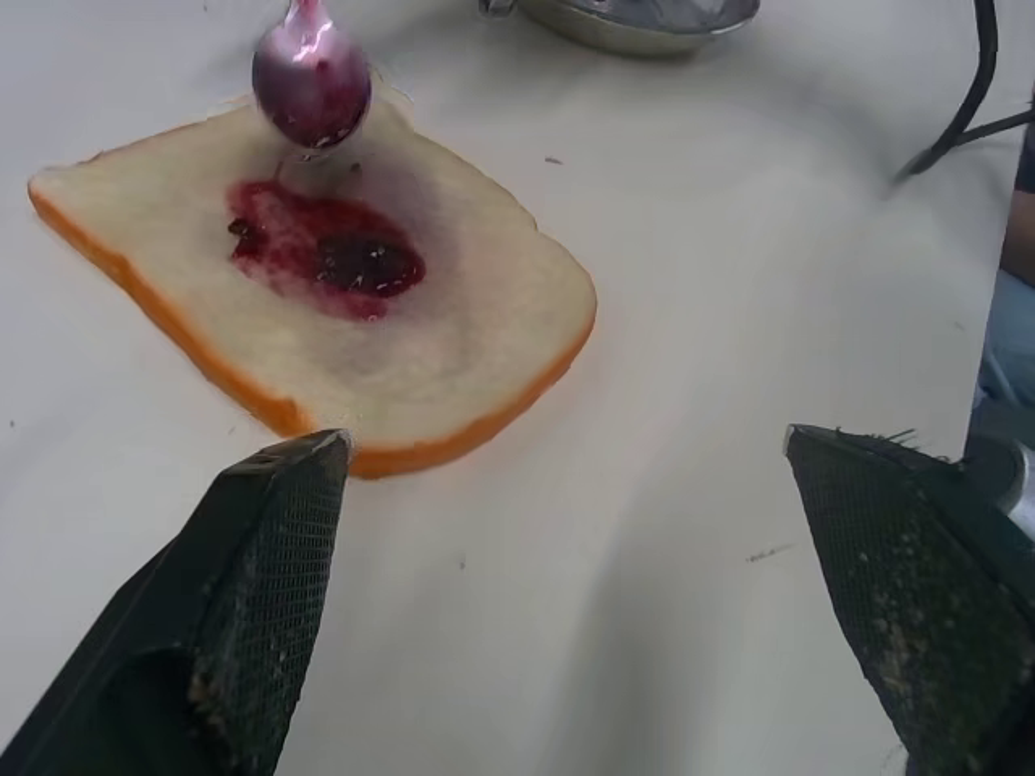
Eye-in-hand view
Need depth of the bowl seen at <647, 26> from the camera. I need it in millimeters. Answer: 267 millimeters
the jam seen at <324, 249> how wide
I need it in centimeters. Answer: 5.2 centimeters
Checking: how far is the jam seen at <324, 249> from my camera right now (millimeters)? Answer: 170 millimeters
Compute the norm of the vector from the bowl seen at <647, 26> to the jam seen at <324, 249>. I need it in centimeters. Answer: 18.6 centimeters
